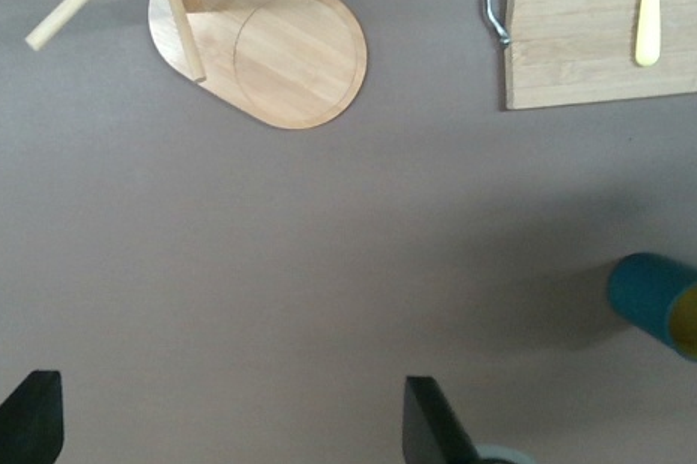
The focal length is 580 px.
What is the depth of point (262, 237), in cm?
59.7
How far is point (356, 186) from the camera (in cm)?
59.1
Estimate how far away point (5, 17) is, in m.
0.561
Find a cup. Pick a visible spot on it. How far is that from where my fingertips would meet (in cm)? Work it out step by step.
Where the fingertips would meet: at (234, 408), depth ≈ 16.4 cm
Cup: at (690, 309), depth ≈ 55.8 cm
Ahead = object depth − fingertip depth = 55.8 − 16.4 = 39.4 cm
Right of the fingertips ≈ 41.8 cm
Down from the fingertips ≈ 5.4 cm
Distance = √(ahead² + right² + down²) = √(39.4² + 41.8² + 5.4²) = 57.7 cm
